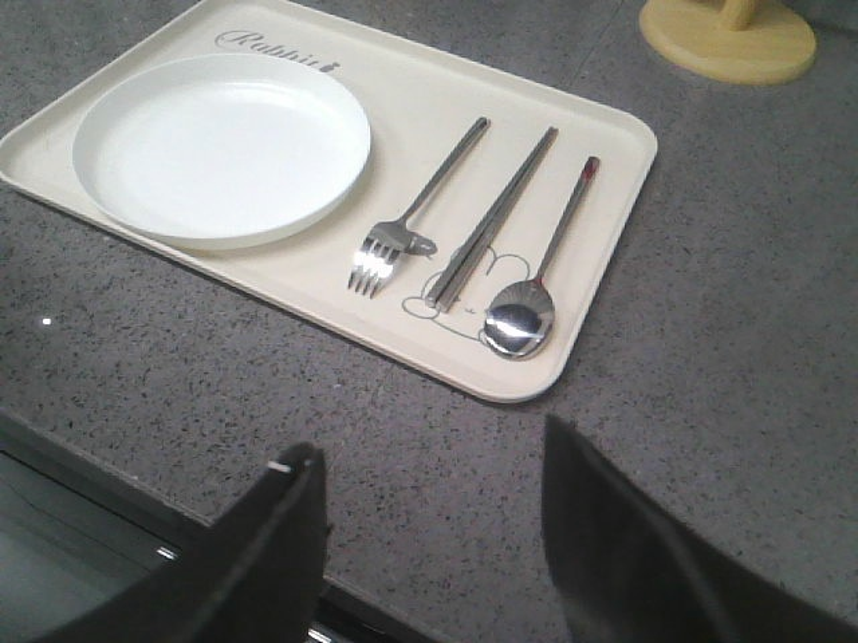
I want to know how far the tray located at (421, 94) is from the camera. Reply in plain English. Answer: The camera sees the tray at a depth of 495 mm.
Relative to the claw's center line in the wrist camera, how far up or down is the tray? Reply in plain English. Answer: In tool coordinates, the vertical delta from the gripper's pointing axis to the tray is 45 mm up.
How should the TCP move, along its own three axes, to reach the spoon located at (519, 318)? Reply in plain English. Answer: The TCP reaches the spoon located at (519, 318) after a tool-frame translation of 47 mm to the right, 62 mm down and 239 mm forward.
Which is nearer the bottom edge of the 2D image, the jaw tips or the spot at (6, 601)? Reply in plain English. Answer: The spot at (6, 601) is closer to the bottom edge than the jaw tips.
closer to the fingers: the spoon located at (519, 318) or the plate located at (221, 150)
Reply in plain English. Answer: The fingertips lie closer to one of the spoon and the plate: the spoon.
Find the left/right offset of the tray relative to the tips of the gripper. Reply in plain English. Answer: The lateral shift required before the jaws line up with the tray is 9 mm to the left.
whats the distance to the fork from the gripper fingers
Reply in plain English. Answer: The straight-line distance between the gripper tips and the fork is 283 mm.
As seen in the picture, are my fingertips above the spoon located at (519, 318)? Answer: No.
